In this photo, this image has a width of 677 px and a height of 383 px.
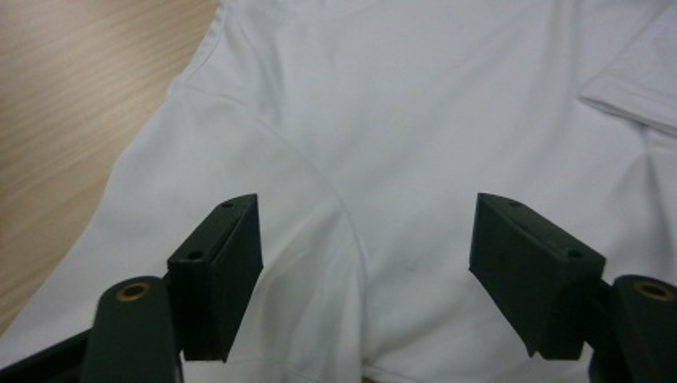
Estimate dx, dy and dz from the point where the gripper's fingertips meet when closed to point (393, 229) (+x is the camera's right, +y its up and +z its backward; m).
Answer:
(0.011, -0.007, -0.020)

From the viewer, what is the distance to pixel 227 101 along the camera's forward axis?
166mm

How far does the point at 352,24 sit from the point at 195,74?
8.9 centimetres

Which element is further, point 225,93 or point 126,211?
point 225,93

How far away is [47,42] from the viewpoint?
0.198m

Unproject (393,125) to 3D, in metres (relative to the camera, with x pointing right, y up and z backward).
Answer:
(0.025, 0.030, -0.158)

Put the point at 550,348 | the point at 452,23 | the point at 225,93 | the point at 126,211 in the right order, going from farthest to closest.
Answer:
the point at 452,23 → the point at 225,93 → the point at 126,211 → the point at 550,348

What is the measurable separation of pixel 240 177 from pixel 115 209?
5.1 centimetres

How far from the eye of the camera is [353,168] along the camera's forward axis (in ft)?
0.487

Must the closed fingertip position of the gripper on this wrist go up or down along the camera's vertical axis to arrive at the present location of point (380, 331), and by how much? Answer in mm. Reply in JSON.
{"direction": "down", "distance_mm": 38}

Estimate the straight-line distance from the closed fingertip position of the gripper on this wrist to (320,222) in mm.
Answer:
28

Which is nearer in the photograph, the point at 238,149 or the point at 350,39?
the point at 238,149

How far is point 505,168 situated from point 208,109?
0.137 m

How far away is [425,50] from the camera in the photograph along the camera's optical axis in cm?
18.1

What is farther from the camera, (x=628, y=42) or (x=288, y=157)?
(x=628, y=42)

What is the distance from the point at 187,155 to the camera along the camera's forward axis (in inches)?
6.01

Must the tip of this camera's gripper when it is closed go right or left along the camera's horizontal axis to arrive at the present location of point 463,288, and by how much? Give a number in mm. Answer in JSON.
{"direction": "right", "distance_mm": 34}

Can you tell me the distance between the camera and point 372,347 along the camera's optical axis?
111 millimetres

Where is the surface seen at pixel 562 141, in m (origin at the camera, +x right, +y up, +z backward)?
(0.099, 0.022, -0.153)

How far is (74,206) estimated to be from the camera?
0.464 ft

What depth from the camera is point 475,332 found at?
11.2 centimetres

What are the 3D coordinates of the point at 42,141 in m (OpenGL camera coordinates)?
(-0.137, 0.023, -0.159)

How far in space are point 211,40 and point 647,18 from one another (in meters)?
0.243

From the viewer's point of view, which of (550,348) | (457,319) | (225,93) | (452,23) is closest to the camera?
(550,348)

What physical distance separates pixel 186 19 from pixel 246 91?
0.256 feet

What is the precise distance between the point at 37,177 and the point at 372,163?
14.5 centimetres

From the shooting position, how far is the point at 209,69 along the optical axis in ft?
0.583
